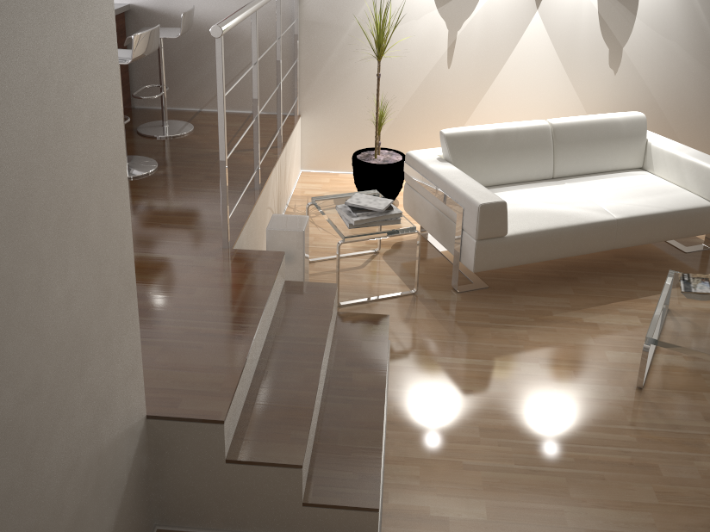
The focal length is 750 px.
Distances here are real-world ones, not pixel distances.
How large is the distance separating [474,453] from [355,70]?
321 cm

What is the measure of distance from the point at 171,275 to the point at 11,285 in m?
1.77

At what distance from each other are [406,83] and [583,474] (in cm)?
327

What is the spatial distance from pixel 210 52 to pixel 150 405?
11.6ft

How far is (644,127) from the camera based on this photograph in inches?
189

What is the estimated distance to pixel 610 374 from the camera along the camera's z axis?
3.54 metres

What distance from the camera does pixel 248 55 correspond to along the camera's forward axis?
5.40 m

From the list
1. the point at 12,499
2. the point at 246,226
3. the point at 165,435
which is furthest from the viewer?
the point at 246,226

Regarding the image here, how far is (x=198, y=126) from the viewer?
5.25m

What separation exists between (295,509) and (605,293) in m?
2.31

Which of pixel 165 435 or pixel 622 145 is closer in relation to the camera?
pixel 165 435

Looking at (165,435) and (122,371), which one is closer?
(122,371)

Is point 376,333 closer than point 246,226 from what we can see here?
Yes

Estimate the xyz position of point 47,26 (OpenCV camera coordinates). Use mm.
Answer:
(-658, -509, 1552)

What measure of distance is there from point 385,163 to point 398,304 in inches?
53.0

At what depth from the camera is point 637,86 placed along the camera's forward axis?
531 cm

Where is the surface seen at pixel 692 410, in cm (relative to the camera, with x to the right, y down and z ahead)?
(143, 60, 333)

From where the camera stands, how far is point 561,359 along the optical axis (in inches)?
143

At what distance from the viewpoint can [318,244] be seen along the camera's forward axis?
15.2ft

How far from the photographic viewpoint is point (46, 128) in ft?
5.26

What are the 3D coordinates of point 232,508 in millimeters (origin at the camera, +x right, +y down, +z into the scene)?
(-406, 790, 2631)

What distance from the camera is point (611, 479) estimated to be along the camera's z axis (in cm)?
295

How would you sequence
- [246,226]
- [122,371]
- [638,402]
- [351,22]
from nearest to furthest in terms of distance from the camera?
[122,371] → [638,402] → [246,226] → [351,22]
